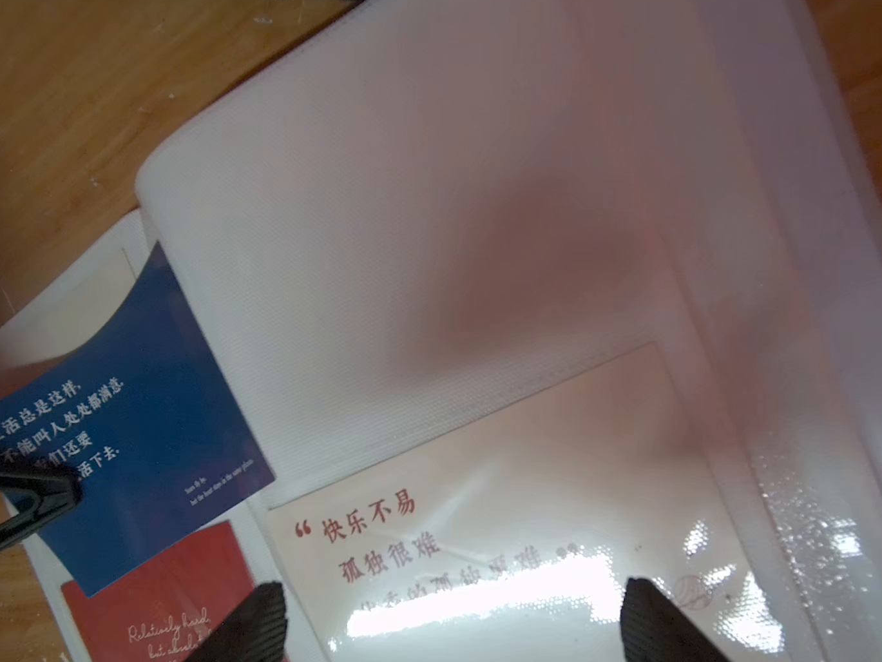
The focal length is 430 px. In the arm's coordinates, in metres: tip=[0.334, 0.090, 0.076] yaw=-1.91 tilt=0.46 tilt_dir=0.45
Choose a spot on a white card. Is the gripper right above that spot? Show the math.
White card: pixel (486, 478)
Spot straight below the gripper: (511, 504)
Offset right in the picture ≈ -0.009 m
Offset up in the picture ≈ 0.007 m
Picture right, in the arm's axes = (cos(yaw), sin(yaw)) = (cos(-1.91), sin(-1.91)) = (-0.333, -0.943)
Picture up, in the arm's axes = (-sin(yaw), cos(yaw)) = (0.943, -0.333)
Move = offset right * picture right + offset up * picture up = -0.009 * (-0.333, -0.943) + 0.007 * (0.943, -0.333) = (0.010, 0.006) m
New position = tip + move = (0.334, 0.090) + (0.010, 0.006) = (0.344, 0.096) m
Distance to move = sqrt(0.010^2 + 0.006^2) = 0.012 m
Lined up (within 0.02 m)? 0.012 < 0.02, so yes
